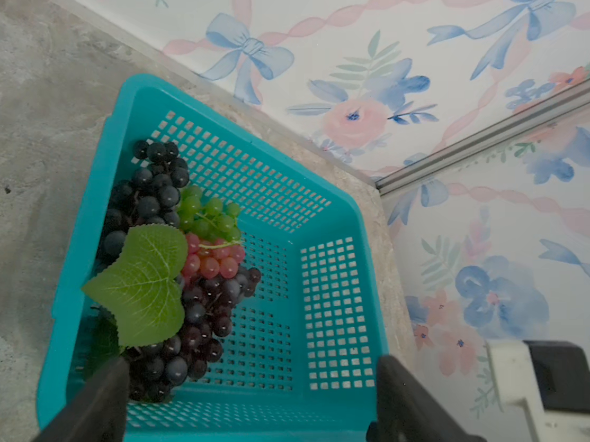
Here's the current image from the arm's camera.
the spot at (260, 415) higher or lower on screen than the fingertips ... lower
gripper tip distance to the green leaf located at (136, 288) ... 155 millimetres
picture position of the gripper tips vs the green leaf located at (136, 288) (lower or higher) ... lower
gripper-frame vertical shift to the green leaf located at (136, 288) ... 80 millimetres down
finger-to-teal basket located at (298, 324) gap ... 395 millimetres
